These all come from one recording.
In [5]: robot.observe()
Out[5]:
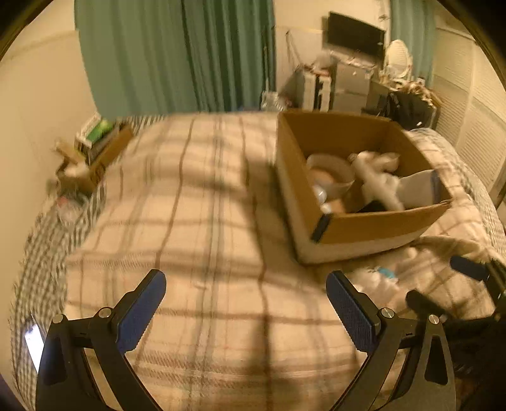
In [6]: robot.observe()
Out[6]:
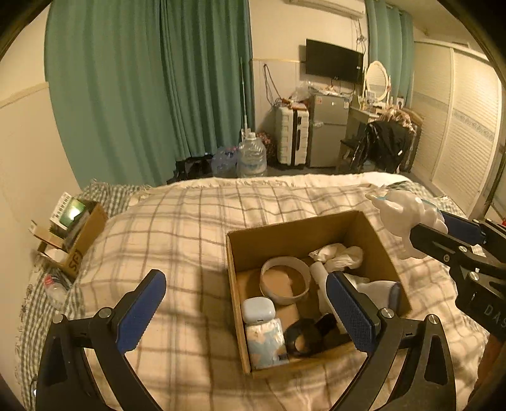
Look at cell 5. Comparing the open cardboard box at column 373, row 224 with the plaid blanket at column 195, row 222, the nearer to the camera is the open cardboard box.
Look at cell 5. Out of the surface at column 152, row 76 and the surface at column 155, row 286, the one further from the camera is the surface at column 152, row 76.
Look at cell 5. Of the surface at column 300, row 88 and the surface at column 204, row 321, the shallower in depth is the surface at column 204, row 321.
